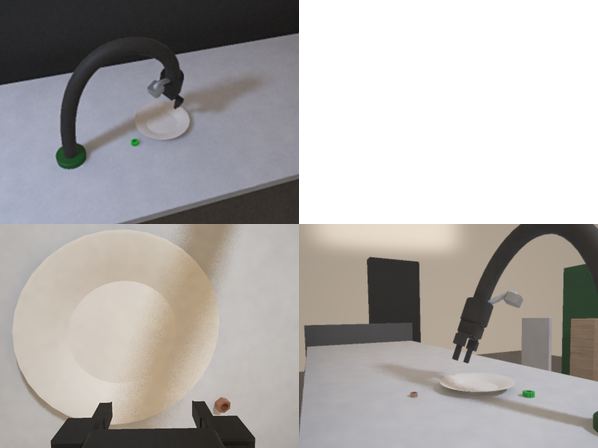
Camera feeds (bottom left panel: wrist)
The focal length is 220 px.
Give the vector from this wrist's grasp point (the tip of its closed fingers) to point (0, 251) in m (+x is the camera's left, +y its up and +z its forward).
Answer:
(0.114, 0.120, -0.006)

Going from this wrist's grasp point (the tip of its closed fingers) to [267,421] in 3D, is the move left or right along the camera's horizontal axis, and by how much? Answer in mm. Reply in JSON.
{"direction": "right", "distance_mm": 166}

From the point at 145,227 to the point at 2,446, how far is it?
251 mm

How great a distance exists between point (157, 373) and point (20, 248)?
0.540 ft

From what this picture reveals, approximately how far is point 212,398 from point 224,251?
0.170 m

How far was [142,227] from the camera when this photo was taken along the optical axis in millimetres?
187

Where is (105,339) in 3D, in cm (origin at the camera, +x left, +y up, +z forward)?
(4.1, -0.3, 20.8)

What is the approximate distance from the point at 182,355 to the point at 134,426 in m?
0.104

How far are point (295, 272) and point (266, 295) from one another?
4.0 cm

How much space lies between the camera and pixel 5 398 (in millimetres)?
207

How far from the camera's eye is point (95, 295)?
192 mm

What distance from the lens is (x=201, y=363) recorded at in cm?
23.1

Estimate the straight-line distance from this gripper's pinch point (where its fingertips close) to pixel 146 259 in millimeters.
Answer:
120

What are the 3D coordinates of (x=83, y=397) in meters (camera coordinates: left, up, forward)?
(0.063, -0.059, 0.214)

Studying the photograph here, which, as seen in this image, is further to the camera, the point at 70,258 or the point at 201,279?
the point at 201,279

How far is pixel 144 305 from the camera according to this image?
0.207 metres

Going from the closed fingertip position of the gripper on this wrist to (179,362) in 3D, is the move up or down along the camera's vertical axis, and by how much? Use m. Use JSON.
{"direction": "up", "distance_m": 0.029}

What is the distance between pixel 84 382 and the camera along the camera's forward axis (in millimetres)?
214

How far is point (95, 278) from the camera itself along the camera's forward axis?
18.4 centimetres

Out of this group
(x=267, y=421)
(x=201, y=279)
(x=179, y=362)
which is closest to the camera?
(x=201, y=279)

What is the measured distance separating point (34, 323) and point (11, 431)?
0.401 ft

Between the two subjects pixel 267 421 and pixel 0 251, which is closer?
pixel 0 251

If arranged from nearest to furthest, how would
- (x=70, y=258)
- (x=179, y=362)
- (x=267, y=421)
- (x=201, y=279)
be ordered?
(x=70, y=258), (x=201, y=279), (x=179, y=362), (x=267, y=421)

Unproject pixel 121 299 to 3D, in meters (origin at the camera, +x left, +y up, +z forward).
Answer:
(0.025, 0.032, 0.199)

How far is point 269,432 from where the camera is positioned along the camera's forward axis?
0.329 m

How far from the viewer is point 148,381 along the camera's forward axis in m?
0.234

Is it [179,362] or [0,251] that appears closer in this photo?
[0,251]
